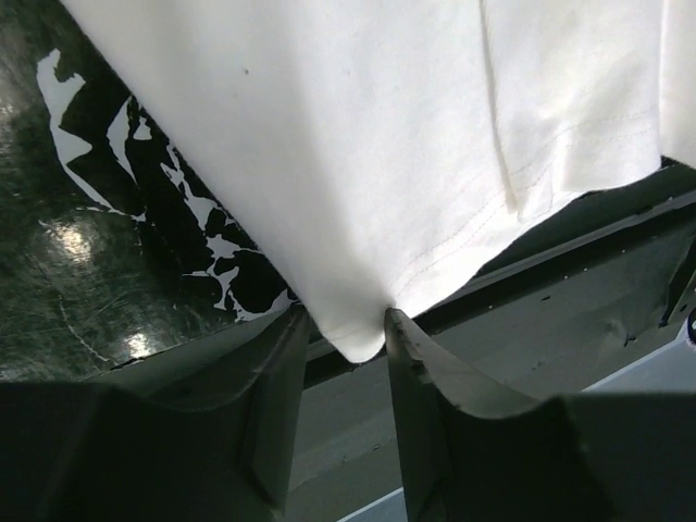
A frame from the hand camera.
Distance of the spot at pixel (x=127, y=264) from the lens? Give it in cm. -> ~11.2 cm
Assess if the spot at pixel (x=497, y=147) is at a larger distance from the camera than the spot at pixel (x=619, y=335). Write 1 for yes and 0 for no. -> 0
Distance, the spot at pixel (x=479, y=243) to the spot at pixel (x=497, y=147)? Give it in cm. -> ~3.2 cm
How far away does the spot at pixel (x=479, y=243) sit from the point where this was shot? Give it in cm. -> ~14.4 cm
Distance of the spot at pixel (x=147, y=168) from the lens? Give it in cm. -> ~10.1 cm
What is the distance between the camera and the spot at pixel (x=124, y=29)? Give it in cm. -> ~8.1 cm
